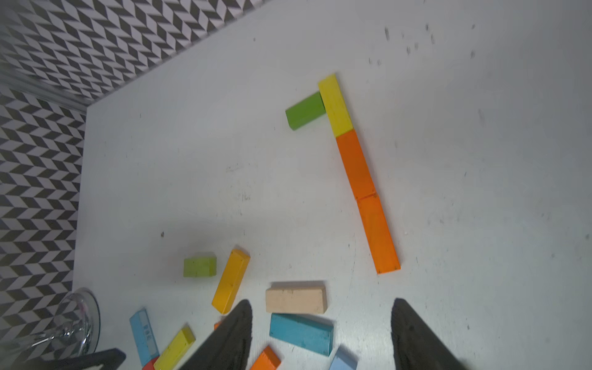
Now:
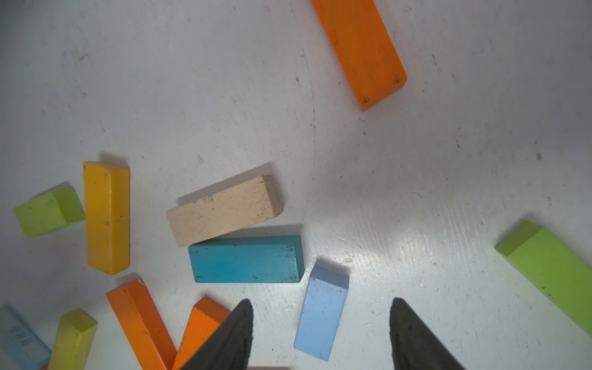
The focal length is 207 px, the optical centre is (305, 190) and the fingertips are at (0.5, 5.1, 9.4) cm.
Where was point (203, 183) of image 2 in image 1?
[287, 279]
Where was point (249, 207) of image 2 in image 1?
[311, 303]
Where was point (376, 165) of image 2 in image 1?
[382, 302]
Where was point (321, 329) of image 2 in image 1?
out of view
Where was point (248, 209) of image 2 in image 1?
[310, 304]
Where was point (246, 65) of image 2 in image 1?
[325, 230]
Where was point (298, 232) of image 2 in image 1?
[333, 325]
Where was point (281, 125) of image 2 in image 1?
[336, 264]
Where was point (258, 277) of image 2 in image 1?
[305, 345]
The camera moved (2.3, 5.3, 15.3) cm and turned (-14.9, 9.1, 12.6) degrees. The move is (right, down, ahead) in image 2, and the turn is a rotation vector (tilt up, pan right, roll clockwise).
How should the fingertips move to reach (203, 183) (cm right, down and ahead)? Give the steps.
Same point in image 1: (287, 279)
Lens distortion: small
Without the rotation = (287, 279) rotated by (14.9, -9.1, -12.6) degrees = (269, 227)
Parallax in x = 269 − 203 = 66 px
Pixels from centre = 269 − 305 = -36 px
Depth = (focal length × move right − pixels from centre × move ahead) / parallax = (207 × 2.3 − (-36) × 15.3) / 66 = (476.1 − (-550.8)) / 66 = 1026.9 / 66 = 15.6 cm
Right of the camera = (x − centre x) × depth / focal length = (203 − 305) × 15.6 / 207 = -7.7 cm
Down from the camera = (y − centre y) × depth / focal length = (183 − 190) × 15.6 / 207 = -0.5 cm
From the fingertips = (right, down, depth) − fingertips = (-7.7, -0.5, 15.6) − (0.5, 5.1, 9.4) = (-8.2, -5.6, 6.2) cm
Would closing now pinch that exact spot? no
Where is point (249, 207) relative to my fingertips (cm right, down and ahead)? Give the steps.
Same point in image 1: (311, 303)
Lens distortion: small, but non-square pixels can throw off triangulation
Depth ≈ 14.3 cm
Right of the camera = (x − centre x) × depth / focal length = (249 − 305) × 14.3 / 207 = -3.9 cm
Down from the camera = (y − centre y) × depth / focal length = (207 − 190) × 14.3 / 207 = 1.2 cm
From the fingertips = (right, down, depth) − fingertips = (-3.9, 1.2, 14.3) − (0.5, 5.1, 9.4) = (-4.4, -3.9, 4.9) cm
Would closing now pinch that exact spot? no
